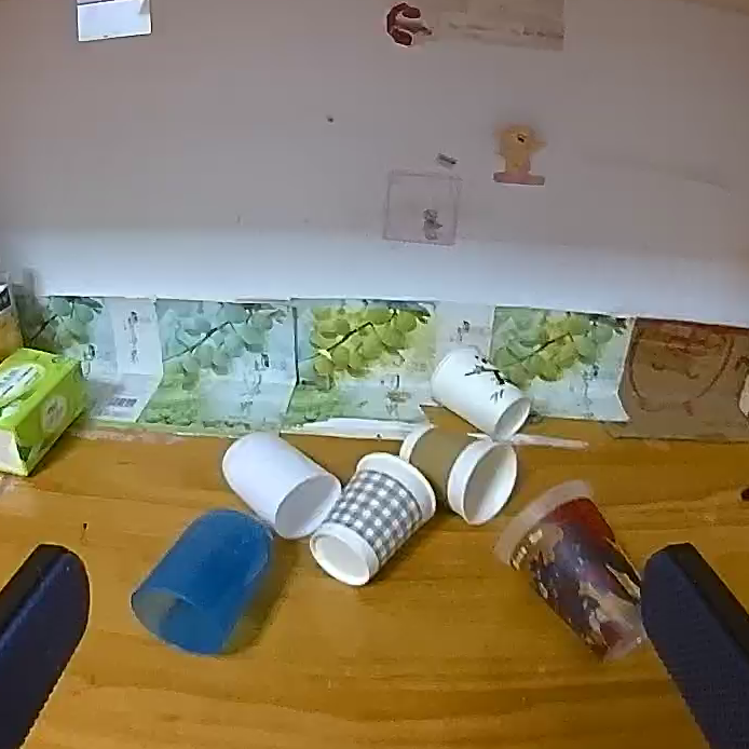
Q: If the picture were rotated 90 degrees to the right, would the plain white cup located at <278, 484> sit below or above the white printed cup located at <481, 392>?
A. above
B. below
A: A. above
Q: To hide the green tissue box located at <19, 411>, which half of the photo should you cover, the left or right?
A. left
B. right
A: A. left
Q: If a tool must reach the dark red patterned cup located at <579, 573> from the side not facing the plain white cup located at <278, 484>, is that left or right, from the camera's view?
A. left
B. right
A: B. right
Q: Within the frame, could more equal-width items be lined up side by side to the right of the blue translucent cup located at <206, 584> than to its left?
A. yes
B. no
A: A. yes
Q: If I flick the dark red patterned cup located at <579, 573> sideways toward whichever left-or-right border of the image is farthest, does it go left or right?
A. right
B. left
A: B. left
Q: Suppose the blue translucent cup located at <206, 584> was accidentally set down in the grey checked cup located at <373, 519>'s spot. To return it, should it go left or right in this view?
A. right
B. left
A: B. left
